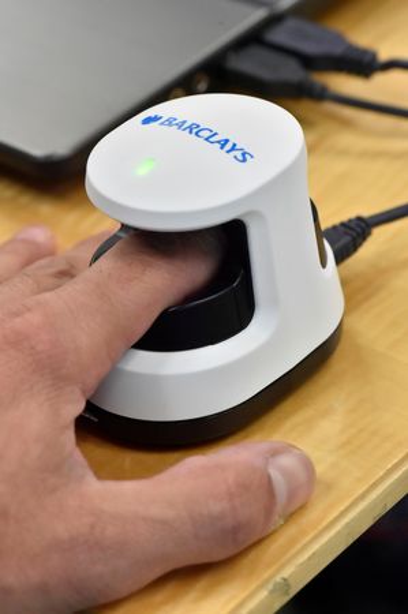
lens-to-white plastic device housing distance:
18 inches
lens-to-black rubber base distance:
18 inches
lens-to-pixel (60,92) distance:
23 inches
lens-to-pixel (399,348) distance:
20 inches
